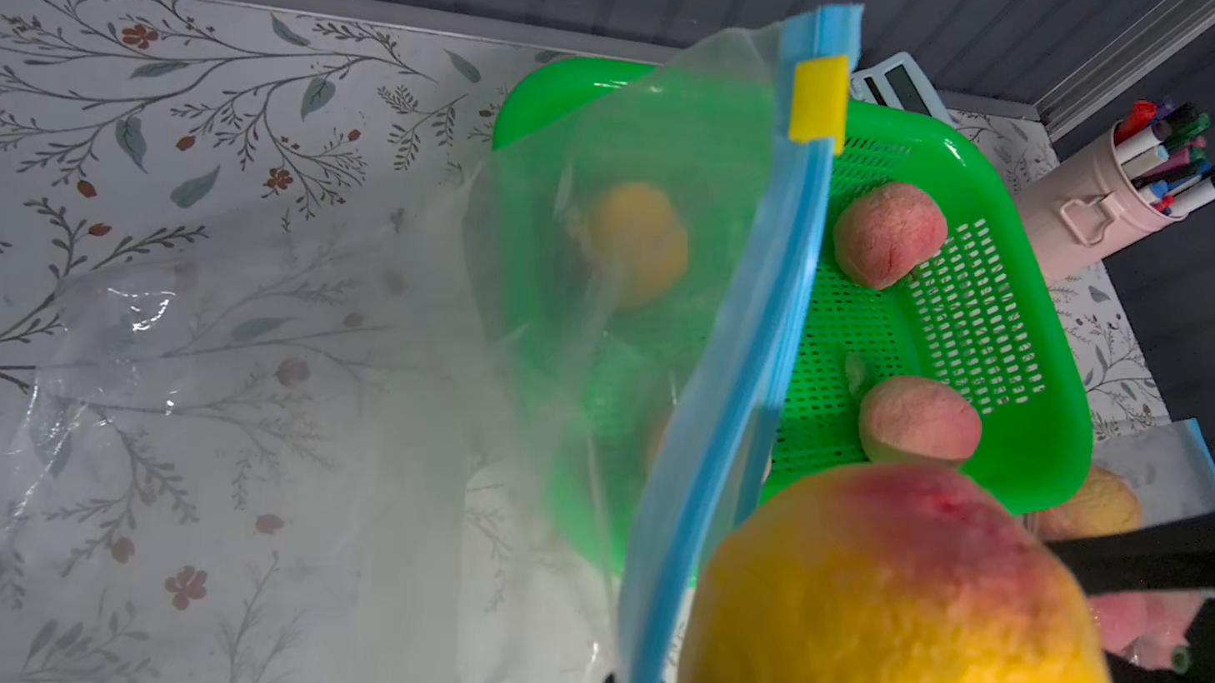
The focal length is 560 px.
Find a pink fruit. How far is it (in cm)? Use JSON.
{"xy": [892, 222], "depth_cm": 40.0}
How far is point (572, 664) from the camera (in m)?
0.302
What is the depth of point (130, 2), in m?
0.328
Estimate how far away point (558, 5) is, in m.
0.430
